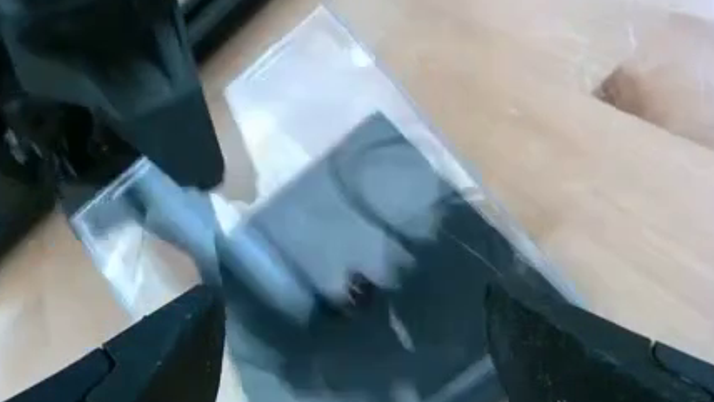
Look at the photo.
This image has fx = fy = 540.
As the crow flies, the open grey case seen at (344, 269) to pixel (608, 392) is 5.7 in.
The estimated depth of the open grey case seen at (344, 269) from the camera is 8.4 in.
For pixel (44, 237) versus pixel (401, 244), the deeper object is pixel (44, 237).
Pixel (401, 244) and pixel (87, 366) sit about 5.8 in from each other.
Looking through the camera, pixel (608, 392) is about 2.9 in away.
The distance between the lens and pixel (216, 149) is 6.6 in.
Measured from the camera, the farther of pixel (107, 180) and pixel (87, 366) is pixel (107, 180).
